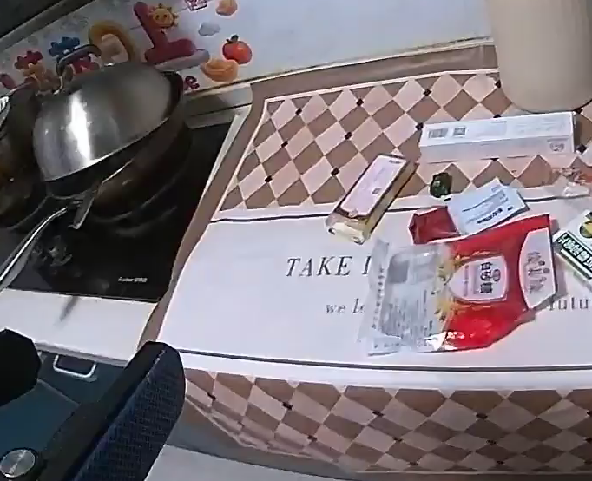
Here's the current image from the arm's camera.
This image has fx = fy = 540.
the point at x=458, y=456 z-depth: 0.644 m
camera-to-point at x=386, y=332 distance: 0.583 m
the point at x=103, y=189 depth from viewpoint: 0.816 m
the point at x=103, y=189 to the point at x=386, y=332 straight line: 0.501 m
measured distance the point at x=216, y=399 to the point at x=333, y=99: 0.537 m
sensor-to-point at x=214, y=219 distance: 0.848 m
